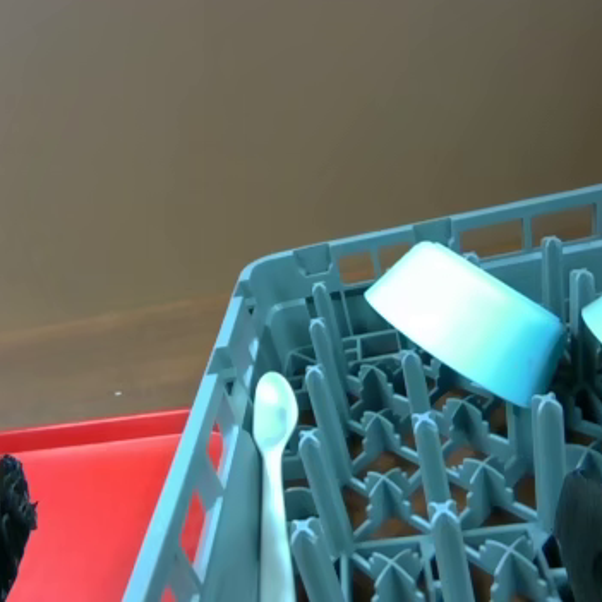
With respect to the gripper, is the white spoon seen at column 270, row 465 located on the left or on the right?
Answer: left
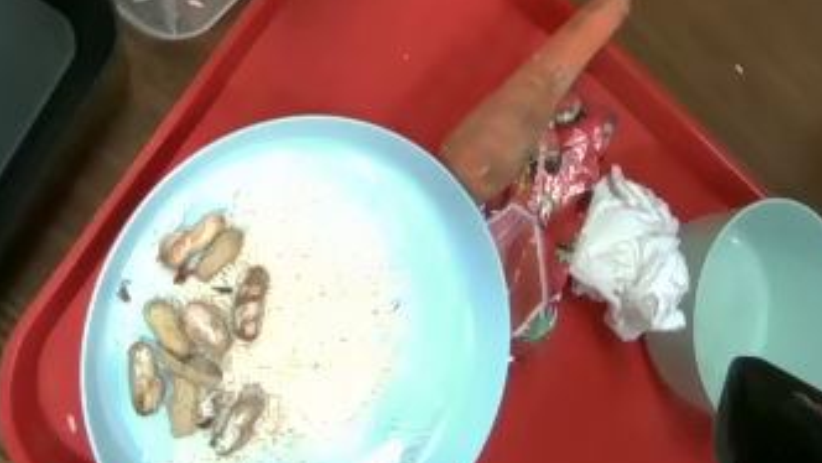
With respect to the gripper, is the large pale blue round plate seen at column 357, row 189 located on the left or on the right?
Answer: right
